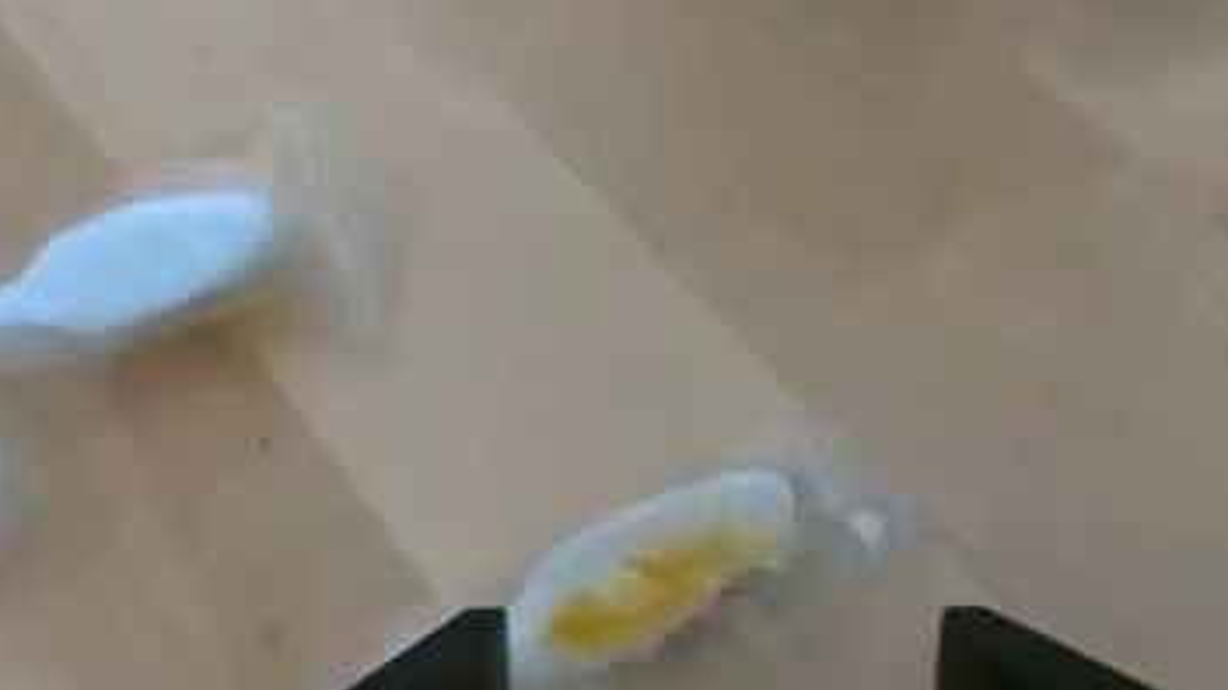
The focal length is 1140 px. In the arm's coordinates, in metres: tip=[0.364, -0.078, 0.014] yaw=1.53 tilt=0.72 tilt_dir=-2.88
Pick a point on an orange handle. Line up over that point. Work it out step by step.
Orange handle: pixel (15, 313)
Spot straight below the gripper: (748, 677)
Gap right in the image ~ -0.100 m
Gap up in the image ~ 0.053 m
Image right, in the arm's axes = (cos(yaw), sin(yaw)) = (cos(1.53), sin(1.53)) = (0.041, 0.999)
Image up, in the arm's axes = (-sin(yaw), cos(yaw)) = (-0.999, 0.041)
Move = gap right * image right + gap up * image up = -0.100 * (0.041, 0.999) + 0.053 * (-0.999, 0.041) = (-0.057, -0.098) m
Target = tip + move = (0.364, -0.078) + (-0.057, -0.098) = (0.307, -0.176) m
Distance to move = sqrt((-0.057)**2 + (-0.098)**2) = 0.113 m
Lined up before the move (within 0.02 m)? 0.113 >= 0.02, so no
